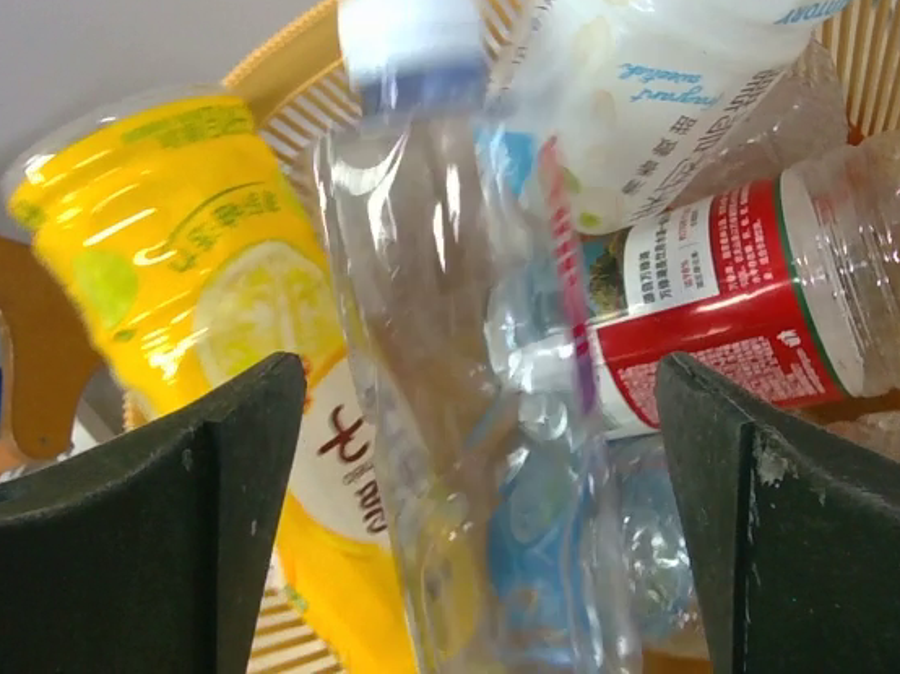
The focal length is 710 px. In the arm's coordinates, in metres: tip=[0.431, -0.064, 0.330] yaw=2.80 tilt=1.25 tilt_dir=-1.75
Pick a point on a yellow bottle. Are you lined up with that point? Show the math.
Yellow bottle: at (160, 210)
Where the gripper would land if lowered straight down: (512, 382)
Gap right in the picture ≈ -0.075 m
Gap up in the picture ≈ 0.042 m
Picture right, in the arm's axes = (cos(yaw), sin(yaw)) = (cos(2.80), sin(2.80)) = (-0.942, 0.335)
Picture up, in the arm's axes = (-sin(yaw), cos(yaw)) = (-0.335, -0.942)
Move = gap right × picture right + gap up × picture up = -0.075 × (-0.942, 0.335) + 0.042 × (-0.335, -0.942) = (0.057, -0.065) m
Target = tip + move = (0.431, -0.064) + (0.057, -0.065) = (0.488, -0.129) m
Length of the move = √(0.057² + (-0.065)²) = 0.086 m
Lined up (within 0.02 m)? 0.086 ≥ 0.02, so no
